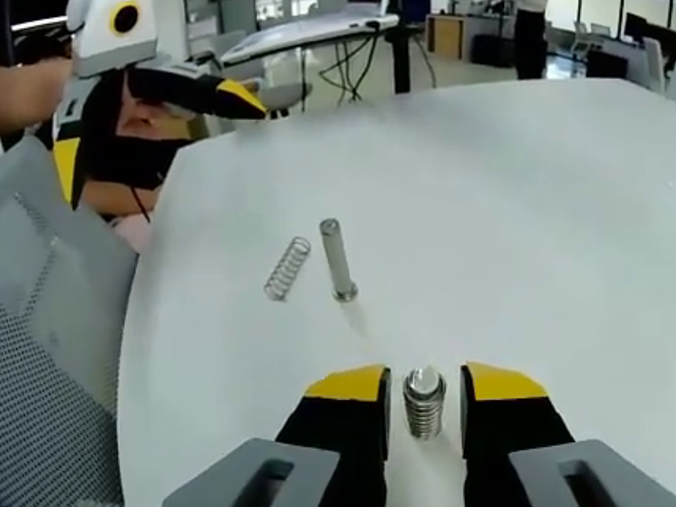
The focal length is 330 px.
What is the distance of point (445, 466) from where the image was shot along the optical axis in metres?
0.130

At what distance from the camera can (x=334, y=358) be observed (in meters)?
0.191

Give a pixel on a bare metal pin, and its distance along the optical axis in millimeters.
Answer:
(338,260), 201 millimeters

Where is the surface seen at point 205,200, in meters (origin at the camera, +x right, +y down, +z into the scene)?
(-0.155, -0.056, 0.362)

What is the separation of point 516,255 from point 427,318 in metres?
0.088

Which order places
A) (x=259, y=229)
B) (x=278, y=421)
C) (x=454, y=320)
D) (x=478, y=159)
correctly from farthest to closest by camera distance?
(x=478, y=159)
(x=259, y=229)
(x=454, y=320)
(x=278, y=421)

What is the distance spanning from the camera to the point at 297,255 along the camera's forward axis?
258 mm

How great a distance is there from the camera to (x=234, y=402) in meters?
0.177

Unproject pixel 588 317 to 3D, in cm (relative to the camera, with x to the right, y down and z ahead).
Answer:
(15.6, 4.6, 16.7)

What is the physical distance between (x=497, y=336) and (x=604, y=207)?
19.4 cm

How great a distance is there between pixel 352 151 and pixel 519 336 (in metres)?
0.298

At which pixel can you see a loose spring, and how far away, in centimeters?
[287, 266], 24.9 centimeters

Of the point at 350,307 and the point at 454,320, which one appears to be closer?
the point at 454,320

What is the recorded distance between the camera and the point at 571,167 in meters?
0.302

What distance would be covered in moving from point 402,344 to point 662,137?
57.9 cm

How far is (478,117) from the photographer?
1.445 ft

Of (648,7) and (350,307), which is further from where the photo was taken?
(648,7)

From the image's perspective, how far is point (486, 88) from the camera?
22.01 inches

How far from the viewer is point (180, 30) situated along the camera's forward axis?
3.986 metres
